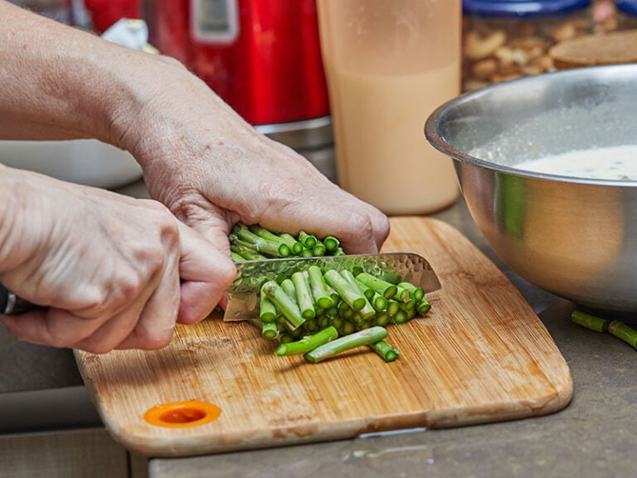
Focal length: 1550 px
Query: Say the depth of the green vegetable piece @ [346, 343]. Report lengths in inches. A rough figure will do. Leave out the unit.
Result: 37
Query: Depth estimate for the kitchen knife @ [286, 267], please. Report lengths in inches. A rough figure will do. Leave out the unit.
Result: 38
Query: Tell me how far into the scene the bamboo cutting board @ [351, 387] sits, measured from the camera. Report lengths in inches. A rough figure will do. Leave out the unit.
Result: 36
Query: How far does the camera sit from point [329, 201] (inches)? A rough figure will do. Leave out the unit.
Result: 40
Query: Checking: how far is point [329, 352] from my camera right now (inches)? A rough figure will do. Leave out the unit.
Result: 37
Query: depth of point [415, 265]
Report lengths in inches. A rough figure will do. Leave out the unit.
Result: 39
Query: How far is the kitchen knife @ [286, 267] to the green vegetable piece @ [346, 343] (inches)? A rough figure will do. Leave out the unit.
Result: 3
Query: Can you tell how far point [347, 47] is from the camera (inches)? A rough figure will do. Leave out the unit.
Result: 48
